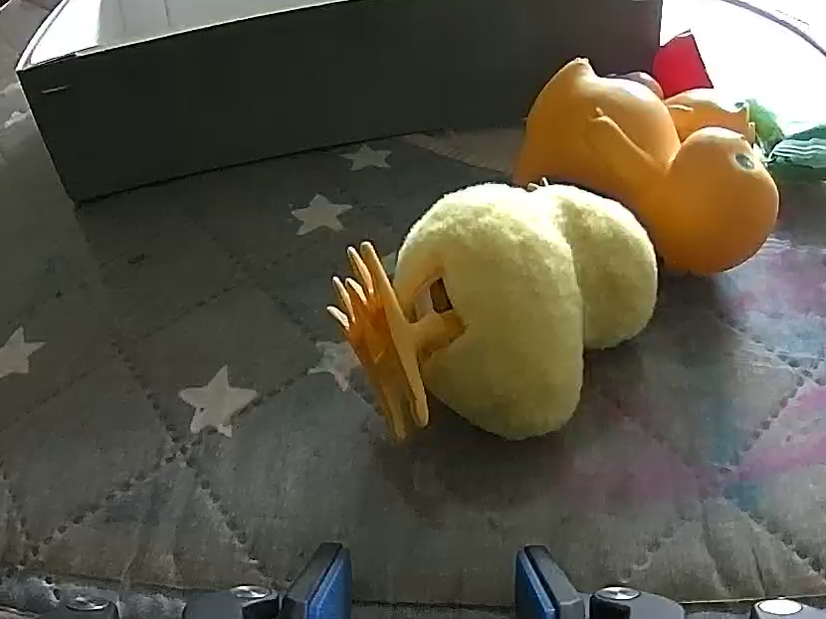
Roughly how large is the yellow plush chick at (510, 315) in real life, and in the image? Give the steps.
True size: about 6.4 cm
Endpoints: (450, 195), (564, 422)
Apparent size = sqrt((564 - 450)^2 + (422 - 195)^2) = 254 px
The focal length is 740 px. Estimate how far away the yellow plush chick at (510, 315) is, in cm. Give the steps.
Depth = focal length * true size / apparent size = 740 * 6.4 / 254 = 18.6 cm
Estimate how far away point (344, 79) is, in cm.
28.6
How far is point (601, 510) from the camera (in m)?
0.18
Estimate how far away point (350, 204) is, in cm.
28.3
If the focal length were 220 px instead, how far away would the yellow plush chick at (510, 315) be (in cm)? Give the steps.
Depth = focal length * true size / apparent size = 220 * 6.4 / 254 = 5.5 cm
